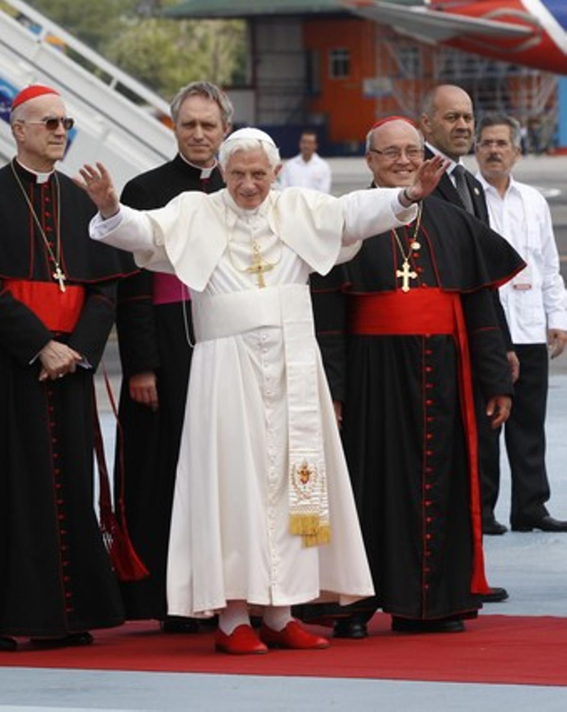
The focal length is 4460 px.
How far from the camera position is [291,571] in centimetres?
1322

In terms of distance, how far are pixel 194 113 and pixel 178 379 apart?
2.86 feet

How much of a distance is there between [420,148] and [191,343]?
1.01m

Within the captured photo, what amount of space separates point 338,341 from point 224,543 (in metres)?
1.06

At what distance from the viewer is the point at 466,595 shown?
1416 cm

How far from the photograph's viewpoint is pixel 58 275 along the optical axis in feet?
45.8

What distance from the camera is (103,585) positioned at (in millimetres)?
13977

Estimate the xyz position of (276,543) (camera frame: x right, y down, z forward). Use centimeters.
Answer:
(-2, 56, 1322)

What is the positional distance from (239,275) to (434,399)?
1.07 m

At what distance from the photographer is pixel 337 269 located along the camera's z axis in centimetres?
1408

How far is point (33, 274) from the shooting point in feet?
45.6

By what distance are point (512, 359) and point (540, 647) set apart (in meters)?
3.81

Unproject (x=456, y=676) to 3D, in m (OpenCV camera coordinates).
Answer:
(0.47, 0.87, 12.10)

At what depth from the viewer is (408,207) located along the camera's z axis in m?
13.2

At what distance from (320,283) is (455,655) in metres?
1.58

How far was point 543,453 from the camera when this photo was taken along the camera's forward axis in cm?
1894

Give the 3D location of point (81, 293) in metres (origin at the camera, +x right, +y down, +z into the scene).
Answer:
(-0.64, -0.20, 14.09)

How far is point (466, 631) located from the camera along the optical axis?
14.1m
